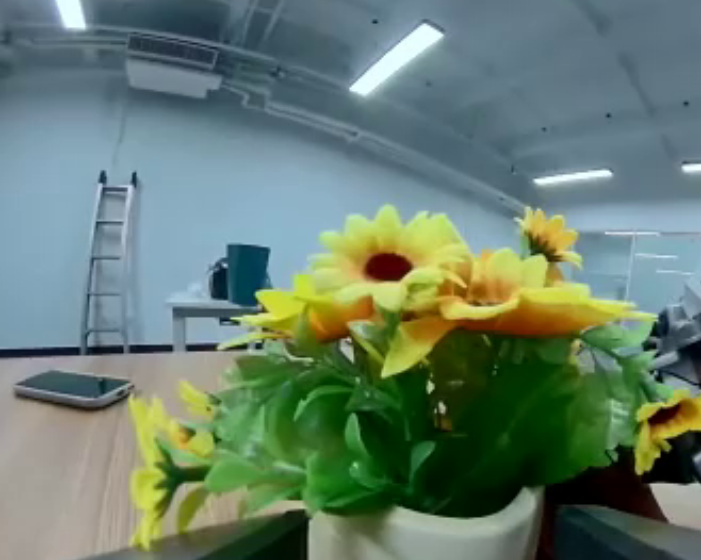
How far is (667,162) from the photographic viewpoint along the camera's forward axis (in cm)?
370.4

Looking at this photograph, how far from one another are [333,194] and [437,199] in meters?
1.77

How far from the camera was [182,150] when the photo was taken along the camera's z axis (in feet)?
12.14

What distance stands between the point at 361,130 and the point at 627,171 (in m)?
4.50

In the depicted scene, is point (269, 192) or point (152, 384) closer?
point (152, 384)

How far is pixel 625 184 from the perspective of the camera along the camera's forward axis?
4.33m

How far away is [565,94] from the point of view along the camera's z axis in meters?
3.54

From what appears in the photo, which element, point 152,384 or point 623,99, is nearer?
point 152,384

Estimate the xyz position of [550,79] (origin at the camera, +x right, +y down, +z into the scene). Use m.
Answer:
(2.319, -2.699, 3.406)

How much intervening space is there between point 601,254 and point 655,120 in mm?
2346

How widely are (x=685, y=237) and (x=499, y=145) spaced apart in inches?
136.37

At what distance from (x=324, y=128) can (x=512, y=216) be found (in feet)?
12.95

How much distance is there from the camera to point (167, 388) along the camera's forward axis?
420 millimetres

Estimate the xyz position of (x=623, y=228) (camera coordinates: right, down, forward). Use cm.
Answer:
(441.6, -110.9, 423.6)

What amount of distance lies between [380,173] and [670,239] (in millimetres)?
4576

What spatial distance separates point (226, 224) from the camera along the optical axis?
3928mm

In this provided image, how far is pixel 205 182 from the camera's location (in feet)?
12.52

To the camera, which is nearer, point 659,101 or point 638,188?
point 659,101

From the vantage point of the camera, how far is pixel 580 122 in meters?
3.93

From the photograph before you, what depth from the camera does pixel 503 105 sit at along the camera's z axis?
423.4 centimetres

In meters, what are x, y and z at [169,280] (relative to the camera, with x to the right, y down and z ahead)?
(-2.058, -0.062, 3.647)

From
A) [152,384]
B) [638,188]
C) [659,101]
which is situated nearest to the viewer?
[152,384]

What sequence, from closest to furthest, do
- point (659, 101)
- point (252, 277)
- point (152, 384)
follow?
point (152, 384) → point (252, 277) → point (659, 101)
